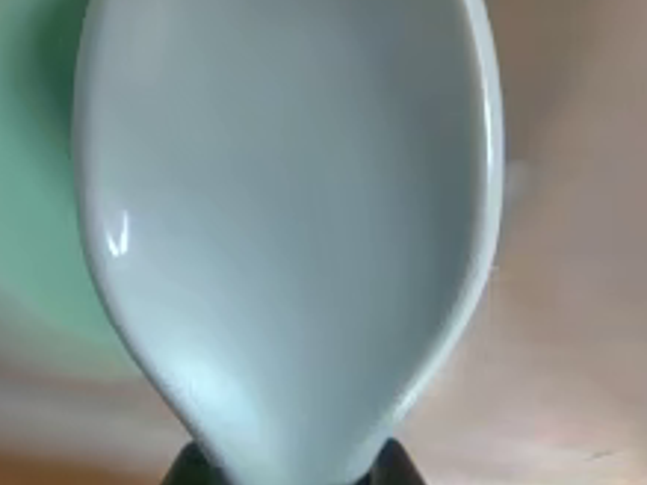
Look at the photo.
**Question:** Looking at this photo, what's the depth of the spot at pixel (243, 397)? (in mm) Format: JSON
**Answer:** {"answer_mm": 92}

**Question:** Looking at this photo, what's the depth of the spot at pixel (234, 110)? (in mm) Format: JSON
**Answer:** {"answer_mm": 95}

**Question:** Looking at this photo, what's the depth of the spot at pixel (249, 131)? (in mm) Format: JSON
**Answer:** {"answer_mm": 95}

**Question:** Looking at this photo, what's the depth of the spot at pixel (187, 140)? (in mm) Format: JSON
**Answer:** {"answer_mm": 94}

